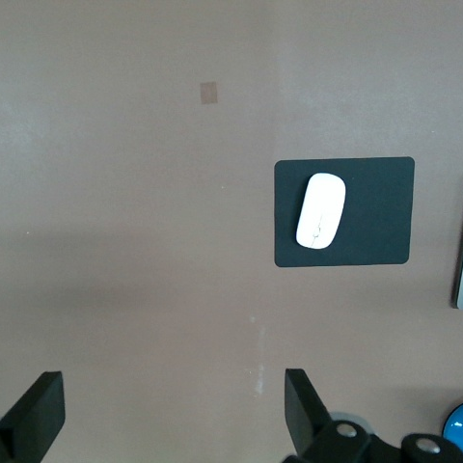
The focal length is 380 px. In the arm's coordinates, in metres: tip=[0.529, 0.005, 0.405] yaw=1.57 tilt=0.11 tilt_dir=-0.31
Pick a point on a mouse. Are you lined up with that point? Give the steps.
Mouse: pixel (326, 190)
Where the gripper would land: (201, 225)
Offset right in the picture: about 0.184 m
Offset up in the picture: about 0.049 m
Picture right, in the arm's axes = (cos(yaw), sin(yaw)) = (cos(1.57), sin(1.57)) = (0.001, 1.000)
Picture up, in the arm's axes = (-sin(yaw), cos(yaw)) = (-1.000, 0.001)
Move = offset right * picture right + offset up * picture up = 0.184 * (0.001, 1.000) + 0.049 * (-1.000, 0.001) = (-0.049, 0.184) m
Target = tip + move = (0.529, 0.005) + (-0.049, 0.184) = (0.480, 0.189) m
Length of the move = sqrt((-0.049)^2 + 0.184^2) = 0.190 m
Lined up (within 0.02 m)? 0.190 >= 0.02, so no
